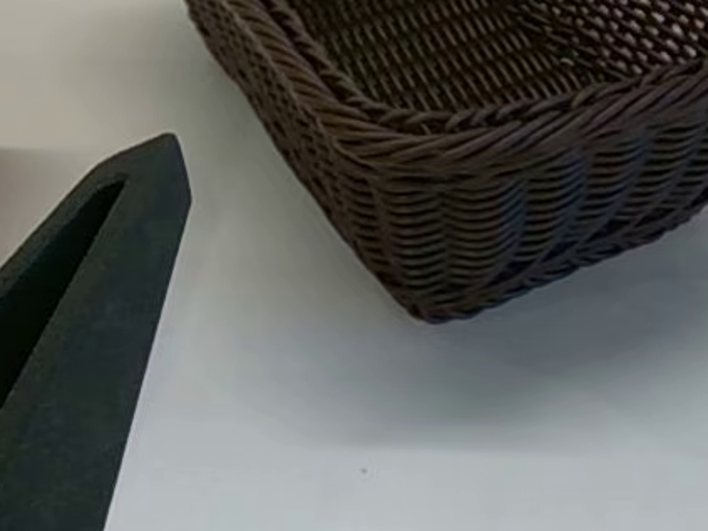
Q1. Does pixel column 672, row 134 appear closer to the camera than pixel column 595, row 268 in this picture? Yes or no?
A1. Yes

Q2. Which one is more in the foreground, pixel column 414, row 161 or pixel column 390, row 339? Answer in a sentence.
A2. When pixel column 414, row 161 and pixel column 390, row 339 are compared by distance to the camera, the closer is pixel column 414, row 161.

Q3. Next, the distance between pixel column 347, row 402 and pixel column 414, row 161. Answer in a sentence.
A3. Going straight from pixel column 347, row 402 to pixel column 414, row 161 covers 8.8 cm.

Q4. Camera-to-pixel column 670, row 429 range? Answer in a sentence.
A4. The camera is separated from pixel column 670, row 429 by 32.0 cm.

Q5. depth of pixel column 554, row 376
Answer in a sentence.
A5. The camera depth at pixel column 554, row 376 is 34.1 cm.

